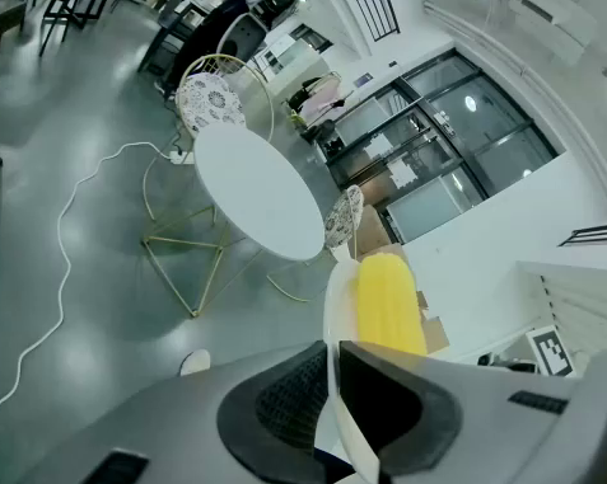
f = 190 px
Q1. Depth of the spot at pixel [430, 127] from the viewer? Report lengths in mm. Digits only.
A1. 3270

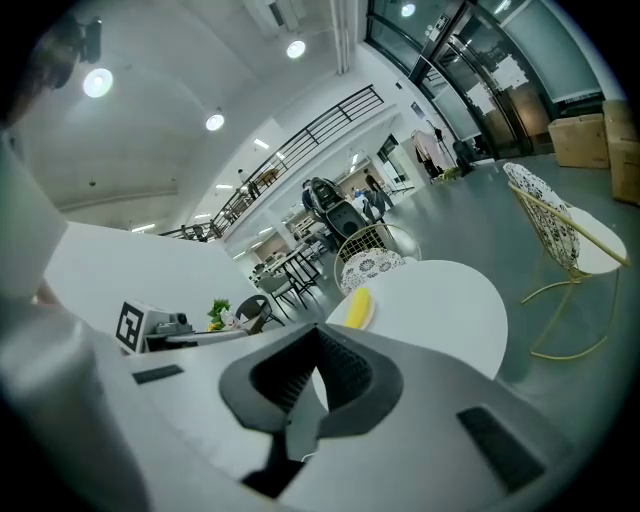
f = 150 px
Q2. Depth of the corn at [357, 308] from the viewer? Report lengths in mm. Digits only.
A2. 422

